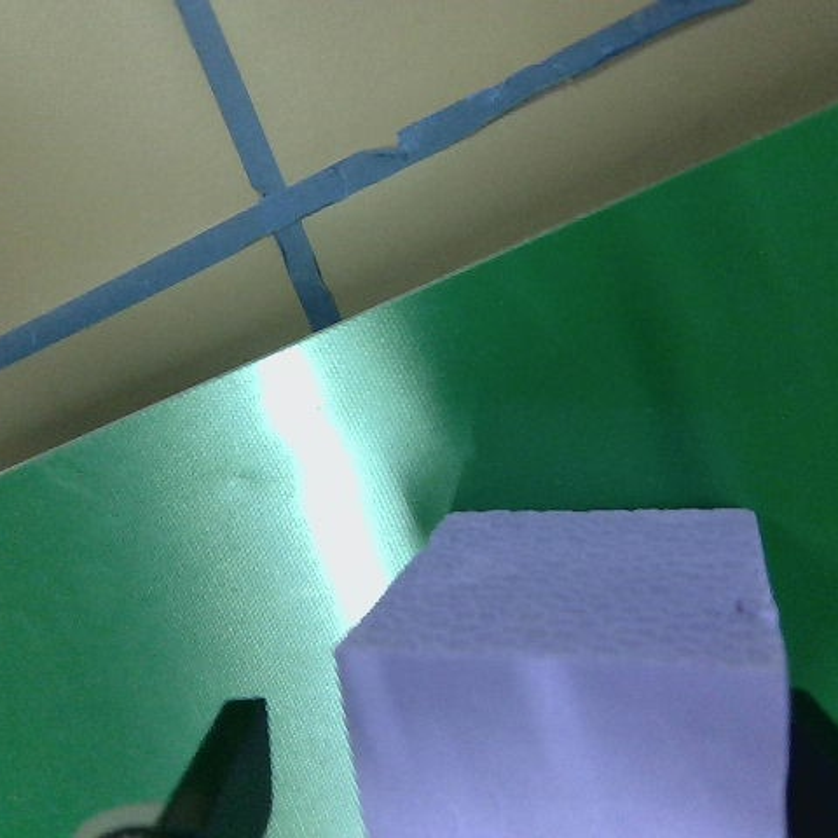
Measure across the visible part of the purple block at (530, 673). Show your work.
Physical size ~ 6.4 cm
Edge pixels: (341, 673), (786, 673)
Apparent size = 786 - 341 = 445 px
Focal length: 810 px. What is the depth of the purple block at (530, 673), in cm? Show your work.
Depth = focal length * physical size / apparent size = 810 * 6.4 / 445 = 11.6 cm
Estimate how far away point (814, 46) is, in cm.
19.6
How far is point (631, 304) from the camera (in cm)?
15.1
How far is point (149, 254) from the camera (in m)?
0.250
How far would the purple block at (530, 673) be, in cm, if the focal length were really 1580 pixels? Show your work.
Depth = focal length * physical size / apparent size = 1580 * 6.4 / 445 = 22.7 cm
